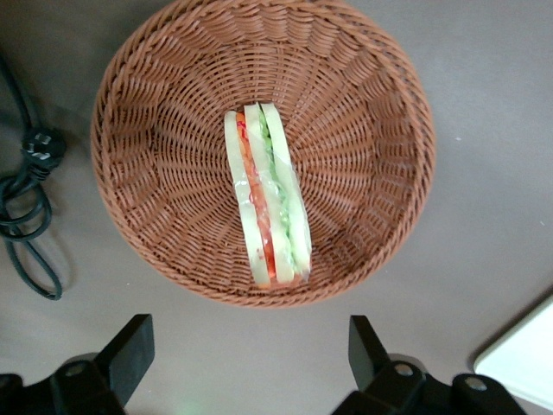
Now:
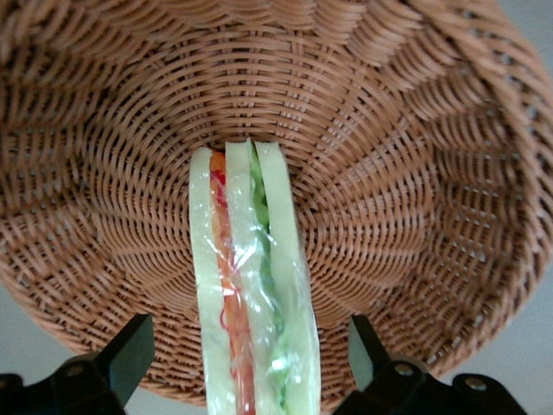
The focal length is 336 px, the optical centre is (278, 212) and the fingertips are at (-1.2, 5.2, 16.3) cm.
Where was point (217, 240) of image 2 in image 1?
[243, 157]
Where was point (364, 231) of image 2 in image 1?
[331, 160]
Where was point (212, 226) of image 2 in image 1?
[240, 150]
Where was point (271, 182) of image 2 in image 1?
[272, 124]
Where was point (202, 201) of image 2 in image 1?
[233, 137]
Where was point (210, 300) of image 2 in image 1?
[242, 190]
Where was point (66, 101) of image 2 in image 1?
[150, 92]
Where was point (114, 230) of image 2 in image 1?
[172, 178]
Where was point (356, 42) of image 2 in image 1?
[311, 44]
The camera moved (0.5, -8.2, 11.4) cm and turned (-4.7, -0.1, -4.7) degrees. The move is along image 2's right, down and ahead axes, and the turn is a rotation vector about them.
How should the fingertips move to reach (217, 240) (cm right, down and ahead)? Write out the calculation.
In image 1: (243, 157)
Lens distortion: small
With the camera's turn undone = (243, 157) rotated by (4.7, 0.1, 4.7) degrees = (249, 126)
Parallax in y = 126 − 240 = -114 px
Pixels from centre = 126 − 212 = -86 px
Depth = (focal length × move down − pixels from centre × move ahead) ÷ parallax = (336 × (-8.2) − (-86) × 11.4) ÷ (-114) = (-2755.2 − (-980.4)) ÷ (-114) = -1774.8 ÷ (-114) = 15.6 cm
Right of the camera = (x − centre x) × depth ÷ focal length = (217 − 278) × 15.6 ÷ 336 = -2.8 cm
Down from the camera = (y − centre y) × depth ÷ focal length = (240 − 212) × 15.6 ÷ 336 = 1.3 cm
From the fingertips = (right, down, depth) − fingertips = (-2.8, 1.3, 15.6) − (-1.2, 5.2, 16.3) = (-1.6, -3.9, -0.7) cm
Between the fingers? no
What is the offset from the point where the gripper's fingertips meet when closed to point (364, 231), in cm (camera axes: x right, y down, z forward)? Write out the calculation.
In image 1: (331, 160)
Lens distortion: small
With the camera's turn undone = (331, 160) rotated by (4.7, 0.1, 4.7) degrees = (338, 136)
Parallax in y = 136 − 231 = -95 px
Pixels from centre = 136 − 212 = -76 px
Depth = (focal length × move down − pixels from centre × move ahead) ÷ parallax = (336 × (-8.2) − (-76) × 11.4) ÷ (-95) = (-2755.2 − (-866.4)) ÷ (-95) = -1888.8 ÷ (-95) = 19.9 cm
Right of the camera = (x − centre x) × depth ÷ focal length = (364 − 278) × 19.9 ÷ 336 = 5.1 cm
Down from the camera = (y − centre y) × depth ÷ focal length = (231 − 212) × 19.9 ÷ 336 = 1.1 cm
From the fingertips = (right, down, depth) − fingertips = (5.1, 1.1, 19.9) − (-1.2, 5.2, 16.3) = (6.3, -4.1, 3.6) cm
Between the fingers? no
